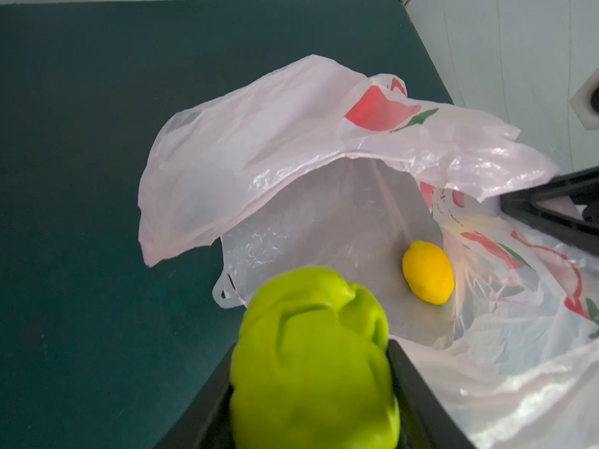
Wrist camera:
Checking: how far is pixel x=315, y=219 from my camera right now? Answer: Depth: 13.6 in.
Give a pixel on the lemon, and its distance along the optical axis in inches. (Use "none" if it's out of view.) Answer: x=428, y=272, 13.8 in
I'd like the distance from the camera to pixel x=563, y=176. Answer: It's roughly 5.2 in from the lens.
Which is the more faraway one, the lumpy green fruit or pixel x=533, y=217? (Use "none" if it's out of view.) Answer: That would be pixel x=533, y=217.
